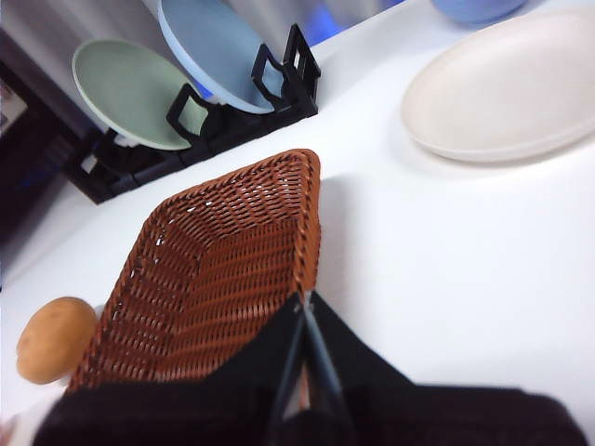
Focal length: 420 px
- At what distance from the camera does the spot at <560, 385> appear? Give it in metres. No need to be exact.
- 0.23 metres
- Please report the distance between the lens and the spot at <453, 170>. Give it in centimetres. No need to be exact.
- 37 centimetres
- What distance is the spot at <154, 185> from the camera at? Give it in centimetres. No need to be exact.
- 66 centimetres
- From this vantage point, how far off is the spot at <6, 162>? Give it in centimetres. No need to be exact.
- 77 centimetres
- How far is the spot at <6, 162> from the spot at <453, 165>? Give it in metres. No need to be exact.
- 0.79 metres
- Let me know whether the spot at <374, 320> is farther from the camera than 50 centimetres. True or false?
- false
